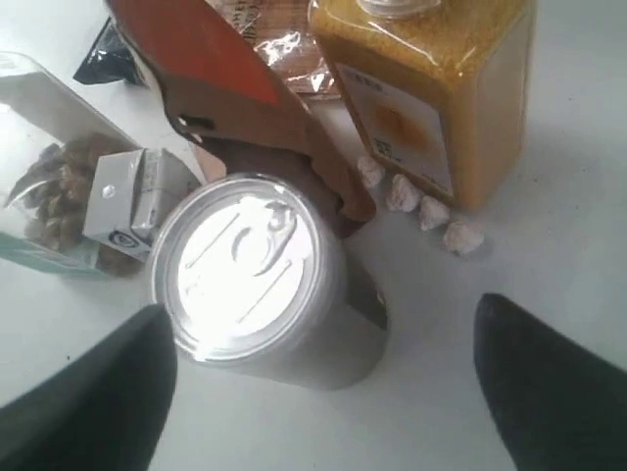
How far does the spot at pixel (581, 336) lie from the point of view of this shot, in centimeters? 23.9
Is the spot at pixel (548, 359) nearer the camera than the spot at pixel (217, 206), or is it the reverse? spot at pixel (548, 359)
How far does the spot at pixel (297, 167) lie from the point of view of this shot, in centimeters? 21.6
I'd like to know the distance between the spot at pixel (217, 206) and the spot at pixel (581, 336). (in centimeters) 18.7
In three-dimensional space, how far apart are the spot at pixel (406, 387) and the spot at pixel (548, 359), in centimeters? 18.2
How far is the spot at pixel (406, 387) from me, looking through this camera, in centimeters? 25.3
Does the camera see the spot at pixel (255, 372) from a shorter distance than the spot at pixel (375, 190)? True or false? True
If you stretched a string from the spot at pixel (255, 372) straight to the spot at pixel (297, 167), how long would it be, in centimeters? 8.9
